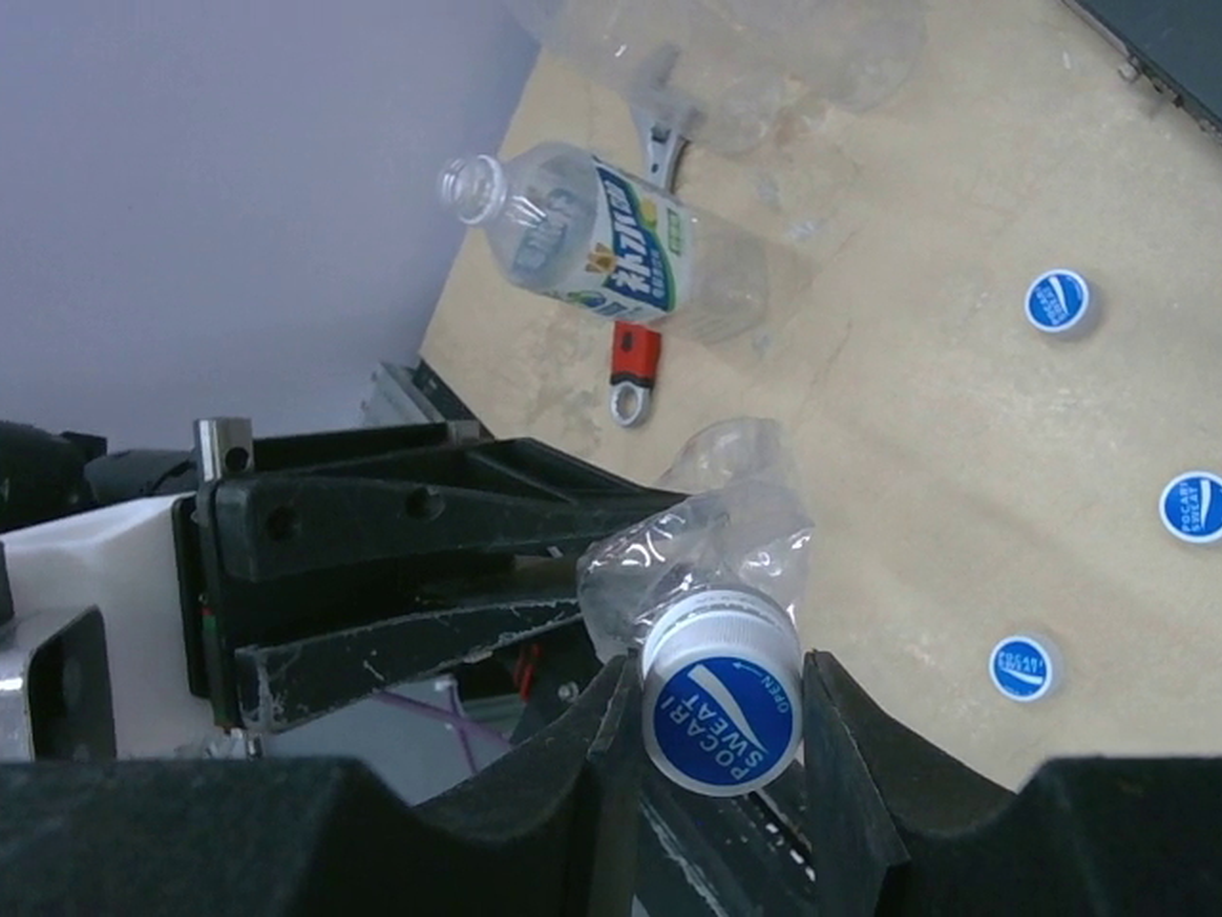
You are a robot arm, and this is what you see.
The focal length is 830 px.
<question>From the camera's view, which side of the bottle at (596, 243) should I push, left or right, to slide it away from the blue cap at (1058, 295)?</question>
<answer>right</answer>
<question>To bring the blue cap at (1058, 295) toward the bottle at (596, 243), should the gripper drag it leftward in the image?</question>
<answer>yes</answer>
<question>If a gripper can open just wide enough to grasp the blue cap at (1058, 295), can it open wide enough to grasp the bottle at (596, 243)?</question>
<answer>no</answer>
